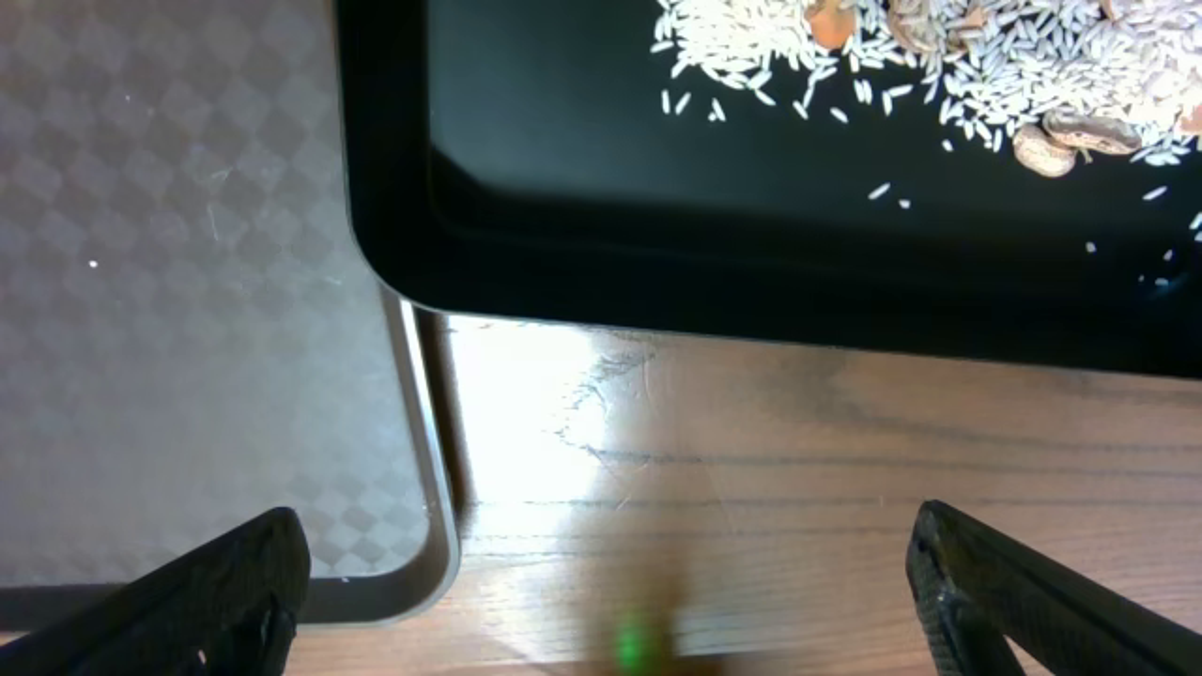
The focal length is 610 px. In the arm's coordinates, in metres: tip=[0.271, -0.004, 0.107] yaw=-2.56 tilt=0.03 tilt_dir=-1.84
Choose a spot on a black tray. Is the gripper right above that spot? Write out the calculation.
Black tray: pixel (556, 205)
Where the gripper would land: (591, 343)
Offset right in the image ~ -0.011 m
Offset up in the image ~ 0.031 m
Image right, in the arm's axes = (cos(yaw), sin(yaw)) = (cos(-2.56), sin(-2.56)) = (-0.836, -0.549)
Image up, in the arm's axes = (-sin(yaw), cos(yaw)) = (0.549, -0.836)
Move = offset right * image right + offset up * image up = -0.011 * (-0.836, -0.549) + 0.031 * (0.549, -0.836) = (0.026, -0.020) m
New position = tip + move = (0.271, -0.004) + (0.026, -0.020) = (0.297, -0.024) m
Length of the move = sqrt(0.026**2 + (-0.020)**2) = 0.033 m
Lined up (within 0.02 m)? 0.033 >= 0.02, so no
